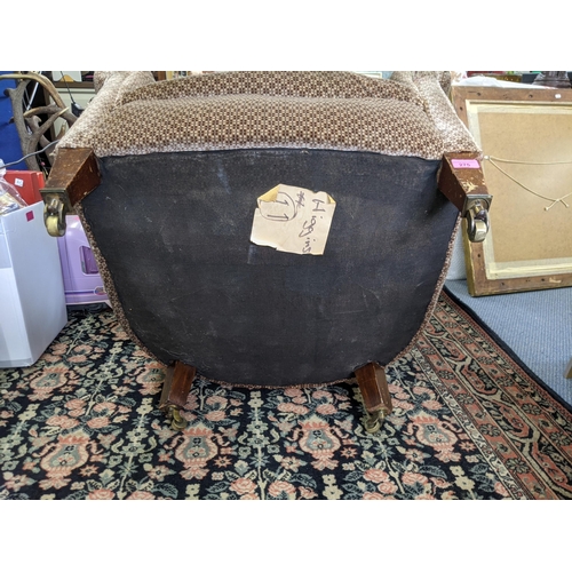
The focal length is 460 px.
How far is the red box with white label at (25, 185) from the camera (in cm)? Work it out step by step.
Opposite edges: (5, 178), (44, 178)
True size ≈ 13.5 cm
Size in pixels = 44 - 5 = 39 px
Depth = focal length × true size / size in pixels = 460 × 13.5 / 39 = 159.2 cm
